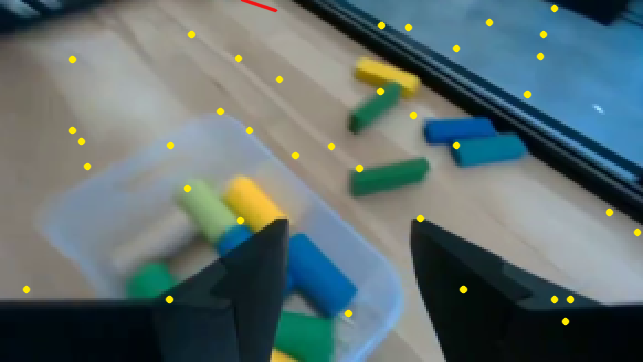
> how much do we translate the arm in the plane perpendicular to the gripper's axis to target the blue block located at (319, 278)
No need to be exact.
Left 1 cm and down 9 cm.
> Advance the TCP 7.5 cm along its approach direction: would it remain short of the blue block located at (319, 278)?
Yes.
